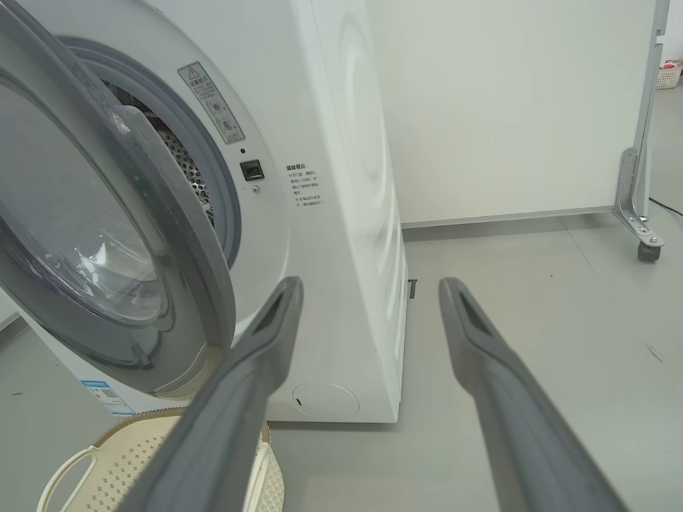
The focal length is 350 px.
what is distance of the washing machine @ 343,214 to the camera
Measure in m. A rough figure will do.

0.35 m.

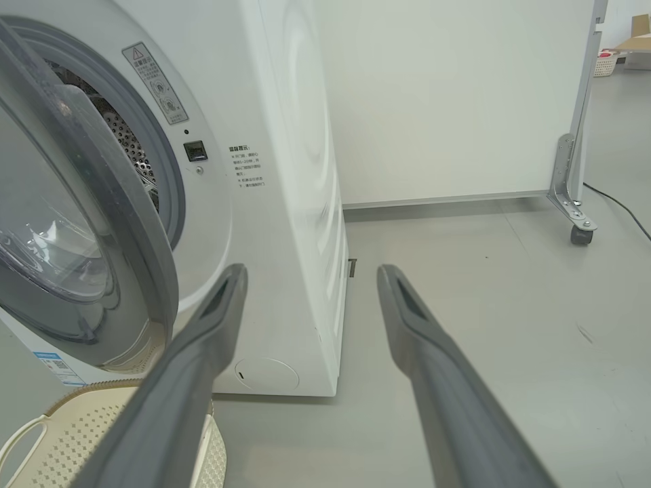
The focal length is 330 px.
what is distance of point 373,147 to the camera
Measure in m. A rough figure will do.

0.85 m.

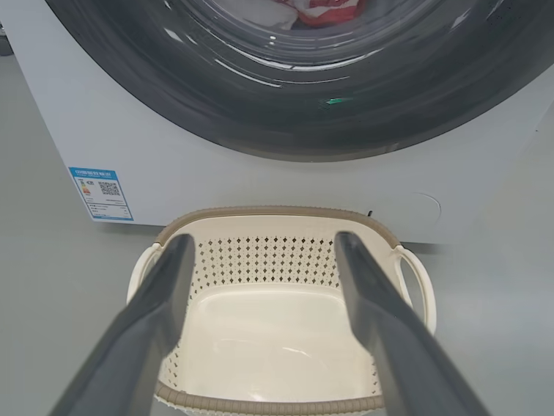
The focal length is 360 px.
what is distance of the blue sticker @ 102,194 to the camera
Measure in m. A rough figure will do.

0.50 m.

